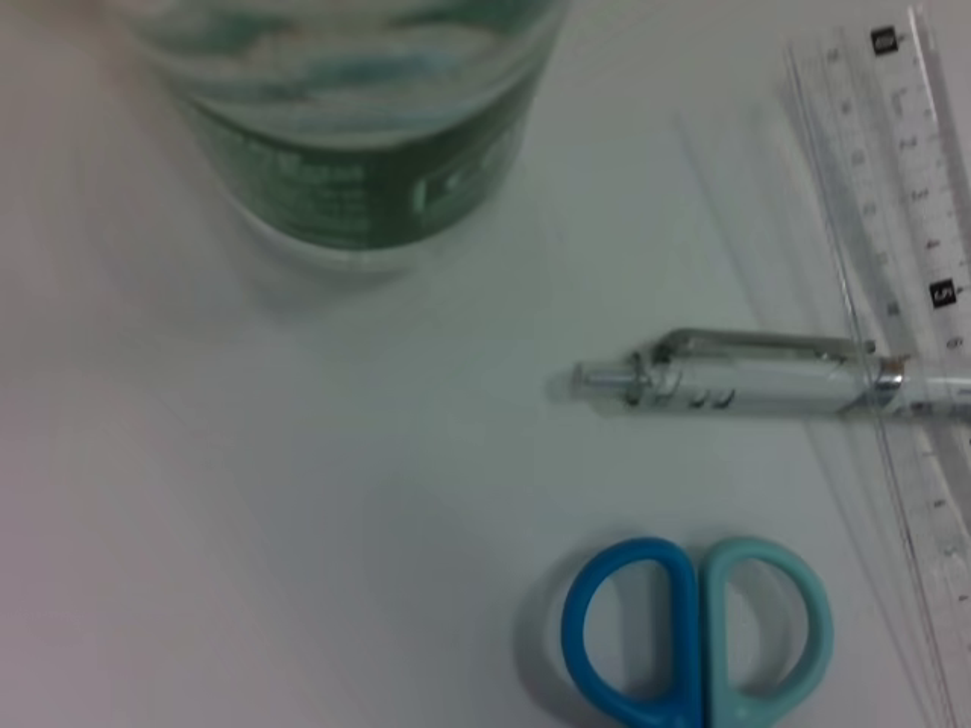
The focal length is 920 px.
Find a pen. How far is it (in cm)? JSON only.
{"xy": [695, 370], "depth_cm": 18.3}
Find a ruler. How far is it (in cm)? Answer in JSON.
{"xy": [871, 105], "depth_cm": 18.8}
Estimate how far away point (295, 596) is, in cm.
18.2
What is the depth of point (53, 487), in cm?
18.1
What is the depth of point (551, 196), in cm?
19.3
